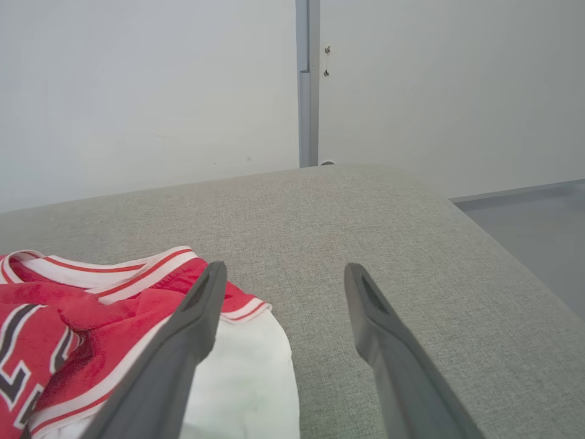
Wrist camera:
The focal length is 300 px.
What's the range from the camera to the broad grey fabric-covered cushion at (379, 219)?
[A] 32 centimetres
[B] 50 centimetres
[A]
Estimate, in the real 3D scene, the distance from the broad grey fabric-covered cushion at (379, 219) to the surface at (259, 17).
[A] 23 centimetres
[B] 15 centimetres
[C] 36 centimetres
[C]
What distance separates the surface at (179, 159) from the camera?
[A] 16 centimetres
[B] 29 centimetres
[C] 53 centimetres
[C]
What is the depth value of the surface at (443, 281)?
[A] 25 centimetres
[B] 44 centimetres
[A]
